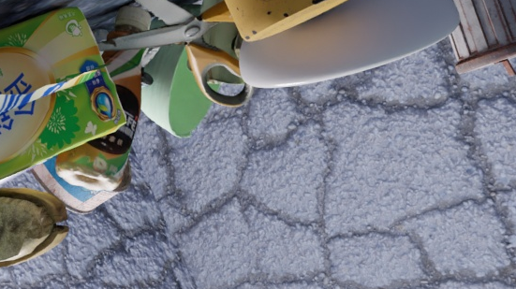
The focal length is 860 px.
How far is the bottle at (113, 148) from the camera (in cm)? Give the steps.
Opposite edges: (125, 5), (97, 190)
Actual size: about 16.7 cm
Size in pixels = sqrt((125 - 97)^2 + (190 - 5)^2) = 187 px
Distance = focal length * actual size / size in pixels = 860 * 16.7 / 187 = 76.8 cm
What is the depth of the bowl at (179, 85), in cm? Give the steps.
Opposite edges: (176, 44), (176, 137)
Actual size: about 10.2 cm
Size in pixels = 137 - 44 = 93 px
Distance = focal length * actual size / size in pixels = 860 * 10.2 / 93 = 94.3 cm
